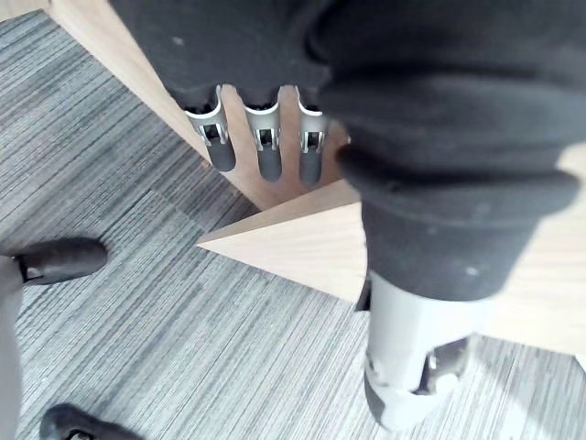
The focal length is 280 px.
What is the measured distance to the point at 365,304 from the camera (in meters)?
0.079

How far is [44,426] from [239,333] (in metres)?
0.331

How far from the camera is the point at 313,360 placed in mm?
671

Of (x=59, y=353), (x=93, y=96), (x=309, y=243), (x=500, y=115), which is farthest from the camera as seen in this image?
(x=93, y=96)

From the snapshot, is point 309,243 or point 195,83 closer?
point 195,83

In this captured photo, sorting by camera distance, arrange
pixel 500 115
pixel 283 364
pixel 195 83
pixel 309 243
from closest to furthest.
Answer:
pixel 500 115 → pixel 195 83 → pixel 309 243 → pixel 283 364

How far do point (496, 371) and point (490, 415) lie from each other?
5.77 inches

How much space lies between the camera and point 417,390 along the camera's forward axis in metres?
0.067

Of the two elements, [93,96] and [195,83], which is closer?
[195,83]

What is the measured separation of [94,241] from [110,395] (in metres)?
0.268

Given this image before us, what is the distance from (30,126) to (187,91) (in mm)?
579

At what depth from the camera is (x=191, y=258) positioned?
56.6cm

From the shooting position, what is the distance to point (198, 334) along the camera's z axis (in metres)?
0.556

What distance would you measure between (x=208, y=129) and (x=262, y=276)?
20.59 inches

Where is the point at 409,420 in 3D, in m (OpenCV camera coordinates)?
(0.029, 0.051, 0.074)

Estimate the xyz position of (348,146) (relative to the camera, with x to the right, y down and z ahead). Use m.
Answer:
(0.011, -0.018, 0.062)

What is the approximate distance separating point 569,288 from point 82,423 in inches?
25.72

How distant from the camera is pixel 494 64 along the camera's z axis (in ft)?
0.127

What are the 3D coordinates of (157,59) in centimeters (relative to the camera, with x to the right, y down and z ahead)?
(-3.6, -4.2, 7.0)

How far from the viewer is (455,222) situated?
47 mm

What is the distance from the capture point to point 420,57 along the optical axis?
0.140ft

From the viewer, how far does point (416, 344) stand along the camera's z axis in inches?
2.39
